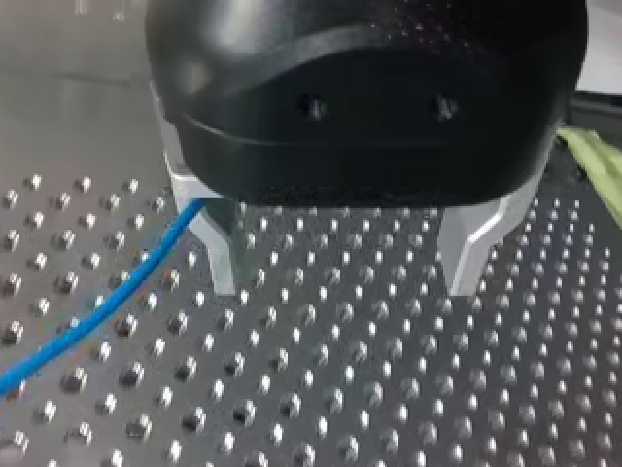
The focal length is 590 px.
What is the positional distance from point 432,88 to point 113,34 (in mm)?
292

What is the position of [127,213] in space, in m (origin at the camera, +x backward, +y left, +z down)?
(-0.260, 0.081, -0.009)

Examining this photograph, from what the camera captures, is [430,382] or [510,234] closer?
[430,382]

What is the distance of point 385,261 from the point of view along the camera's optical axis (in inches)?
12.02

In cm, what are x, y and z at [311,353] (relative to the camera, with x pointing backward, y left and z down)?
(-25.5, 0.0, 5.2)

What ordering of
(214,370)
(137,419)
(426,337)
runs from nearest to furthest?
(137,419), (214,370), (426,337)

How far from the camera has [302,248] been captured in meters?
0.288

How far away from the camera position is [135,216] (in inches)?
10.24

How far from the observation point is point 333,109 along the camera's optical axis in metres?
0.079

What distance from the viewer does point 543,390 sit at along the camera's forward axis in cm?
29.6

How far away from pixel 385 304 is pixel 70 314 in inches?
5.65

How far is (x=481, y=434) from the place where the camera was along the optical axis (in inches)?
10.40

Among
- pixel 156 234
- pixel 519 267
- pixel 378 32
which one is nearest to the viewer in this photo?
pixel 378 32

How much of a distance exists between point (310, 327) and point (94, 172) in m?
0.120

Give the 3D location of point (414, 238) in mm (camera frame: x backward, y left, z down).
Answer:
(-326, -57, 3)

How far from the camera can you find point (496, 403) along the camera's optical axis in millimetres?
279

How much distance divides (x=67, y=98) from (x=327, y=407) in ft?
0.622

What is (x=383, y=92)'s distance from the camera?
77 mm

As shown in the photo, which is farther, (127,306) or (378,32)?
(127,306)

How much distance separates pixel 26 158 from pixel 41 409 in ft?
0.371

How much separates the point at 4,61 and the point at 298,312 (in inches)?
7.25

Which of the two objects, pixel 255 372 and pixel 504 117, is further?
pixel 255 372

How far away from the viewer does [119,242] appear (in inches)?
9.81
